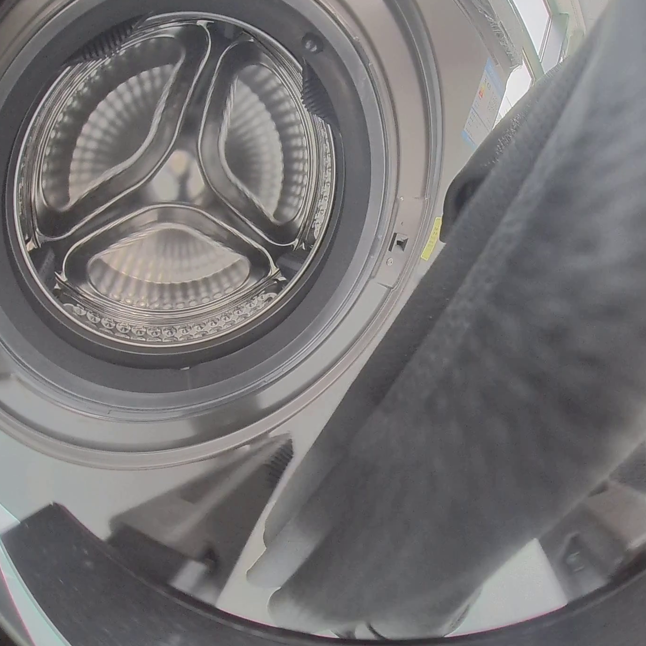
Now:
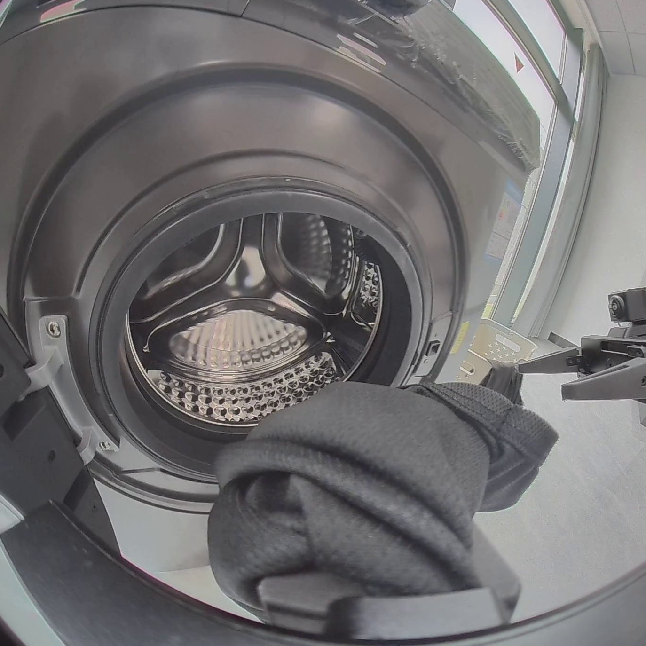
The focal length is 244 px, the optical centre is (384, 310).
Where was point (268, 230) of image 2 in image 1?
[210, 127]
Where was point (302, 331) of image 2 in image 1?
[244, 263]
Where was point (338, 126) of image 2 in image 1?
out of view
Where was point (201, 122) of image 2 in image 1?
out of view
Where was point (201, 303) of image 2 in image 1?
[127, 211]
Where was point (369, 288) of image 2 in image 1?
[325, 209]
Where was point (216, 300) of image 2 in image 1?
[145, 206]
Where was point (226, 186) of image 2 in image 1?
moved
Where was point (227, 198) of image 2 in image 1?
moved
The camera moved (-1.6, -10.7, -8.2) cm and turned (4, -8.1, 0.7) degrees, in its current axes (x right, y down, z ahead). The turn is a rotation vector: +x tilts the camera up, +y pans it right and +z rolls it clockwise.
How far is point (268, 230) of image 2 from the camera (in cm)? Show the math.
Match in image 1: (210, 127)
Lens distortion: too large to triangulate
Depth ≈ 39.5 cm
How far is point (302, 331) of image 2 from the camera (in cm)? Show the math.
Match in image 1: (244, 263)
Lens distortion: too large to triangulate
Depth ≈ 55.2 cm
